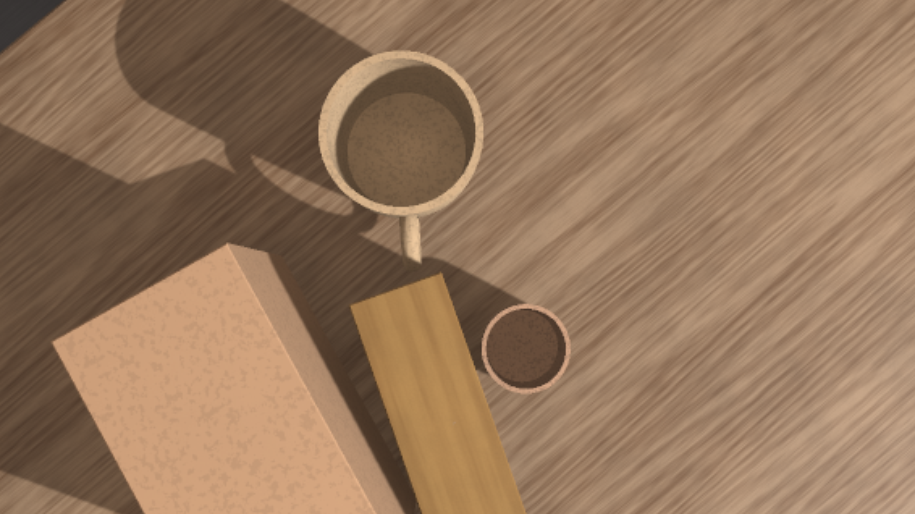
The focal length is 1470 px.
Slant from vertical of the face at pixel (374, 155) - 90°
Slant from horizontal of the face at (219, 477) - 0°
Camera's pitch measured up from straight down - 2°
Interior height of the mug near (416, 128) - 4.2 inches
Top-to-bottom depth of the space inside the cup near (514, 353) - 1.9 inches
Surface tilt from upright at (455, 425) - 90°
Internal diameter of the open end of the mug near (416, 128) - 3.2 inches
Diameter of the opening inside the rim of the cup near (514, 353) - 1.8 inches
